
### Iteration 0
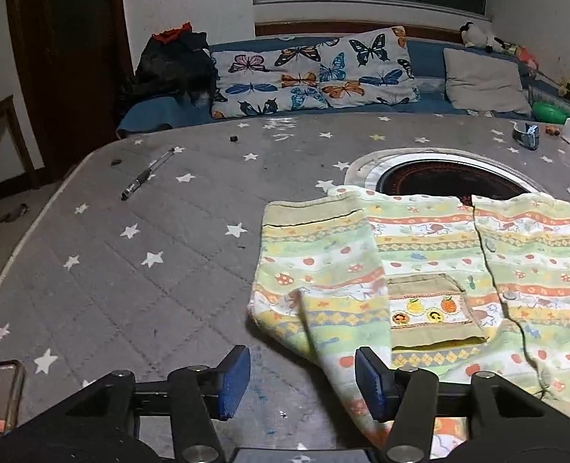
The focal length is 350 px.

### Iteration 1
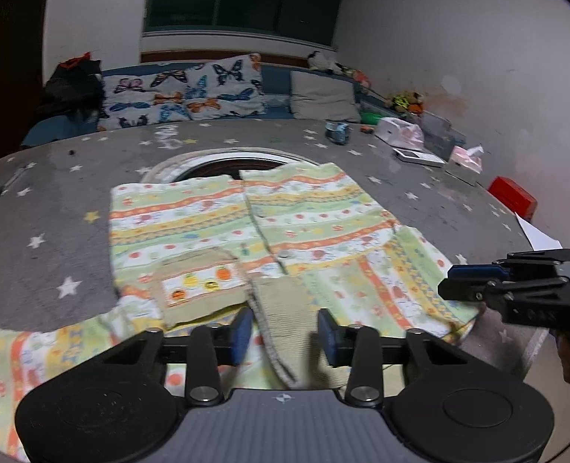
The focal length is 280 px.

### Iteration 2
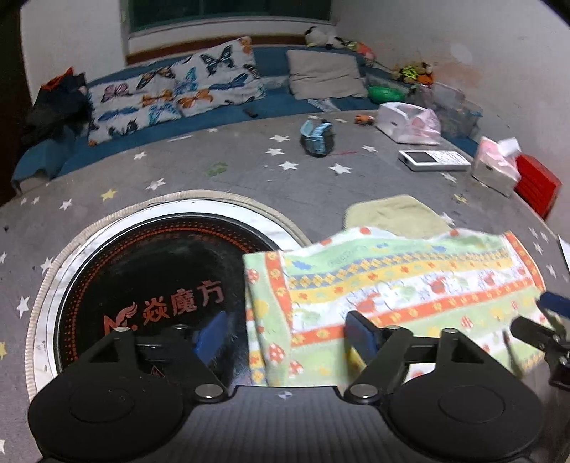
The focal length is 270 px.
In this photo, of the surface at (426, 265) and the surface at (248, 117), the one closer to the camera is the surface at (426, 265).
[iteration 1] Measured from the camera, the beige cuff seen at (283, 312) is 18.8 centimetres away.
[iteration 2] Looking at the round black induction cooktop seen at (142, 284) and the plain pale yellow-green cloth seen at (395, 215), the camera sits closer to the round black induction cooktop.
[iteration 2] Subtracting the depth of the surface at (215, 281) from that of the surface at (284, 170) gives 11.8 centimetres.
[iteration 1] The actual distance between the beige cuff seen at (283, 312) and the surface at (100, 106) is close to 190.2 centimetres.
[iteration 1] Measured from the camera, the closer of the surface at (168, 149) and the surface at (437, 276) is the surface at (437, 276).
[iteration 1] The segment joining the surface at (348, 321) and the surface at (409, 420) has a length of 16.1 centimetres.
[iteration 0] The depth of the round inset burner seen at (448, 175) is 45.5 centimetres.
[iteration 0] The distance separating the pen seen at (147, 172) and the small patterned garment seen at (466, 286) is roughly 44.5 centimetres.
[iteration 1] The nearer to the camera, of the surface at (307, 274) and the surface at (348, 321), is the surface at (348, 321).
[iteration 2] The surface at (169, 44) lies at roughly 155.7 centimetres from the camera.
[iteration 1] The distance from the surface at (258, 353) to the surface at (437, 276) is 20.0 centimetres.
